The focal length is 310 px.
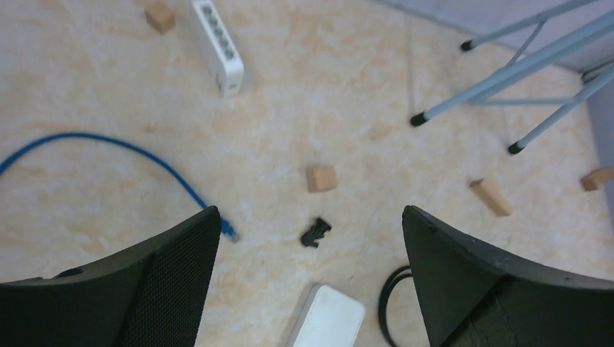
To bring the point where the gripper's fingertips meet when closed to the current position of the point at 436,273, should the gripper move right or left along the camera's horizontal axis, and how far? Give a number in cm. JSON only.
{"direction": "right", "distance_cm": 4.3}

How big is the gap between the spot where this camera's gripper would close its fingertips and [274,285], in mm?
265

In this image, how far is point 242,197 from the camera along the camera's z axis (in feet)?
1.295

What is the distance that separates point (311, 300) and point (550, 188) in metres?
0.524

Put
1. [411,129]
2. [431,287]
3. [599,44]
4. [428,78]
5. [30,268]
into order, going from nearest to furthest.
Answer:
[431,287]
[30,268]
[411,129]
[428,78]
[599,44]

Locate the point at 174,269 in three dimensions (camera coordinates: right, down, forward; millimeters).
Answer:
(-43, 30, 98)

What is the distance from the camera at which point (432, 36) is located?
1.924 ft

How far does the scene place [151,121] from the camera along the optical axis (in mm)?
379

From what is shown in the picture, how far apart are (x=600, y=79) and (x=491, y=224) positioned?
252 millimetres

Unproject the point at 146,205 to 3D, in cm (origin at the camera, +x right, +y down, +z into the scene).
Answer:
(-18.9, 3.7, 35.6)

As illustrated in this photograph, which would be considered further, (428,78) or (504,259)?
(428,78)

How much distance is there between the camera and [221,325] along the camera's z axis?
0.352 metres

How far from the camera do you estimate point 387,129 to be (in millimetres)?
497

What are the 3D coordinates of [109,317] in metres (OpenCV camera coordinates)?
(-0.044, 0.031, 0.067)

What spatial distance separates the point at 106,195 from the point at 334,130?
0.300 metres

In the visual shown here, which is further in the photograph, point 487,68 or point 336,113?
point 487,68

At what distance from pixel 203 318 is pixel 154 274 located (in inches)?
11.99

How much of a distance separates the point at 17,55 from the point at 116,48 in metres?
0.097

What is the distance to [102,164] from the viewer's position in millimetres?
350

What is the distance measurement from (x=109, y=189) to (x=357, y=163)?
317 millimetres

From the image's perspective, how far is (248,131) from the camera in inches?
16.47

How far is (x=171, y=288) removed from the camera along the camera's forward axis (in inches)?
3.78

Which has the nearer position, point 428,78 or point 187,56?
point 187,56

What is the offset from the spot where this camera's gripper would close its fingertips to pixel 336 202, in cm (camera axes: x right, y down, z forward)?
(3.4, 2.0, 28.7)

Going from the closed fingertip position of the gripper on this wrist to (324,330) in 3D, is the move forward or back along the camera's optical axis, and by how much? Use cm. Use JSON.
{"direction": "forward", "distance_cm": 21.7}

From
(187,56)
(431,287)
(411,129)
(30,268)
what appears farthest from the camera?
(411,129)

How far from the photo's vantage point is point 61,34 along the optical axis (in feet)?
1.211
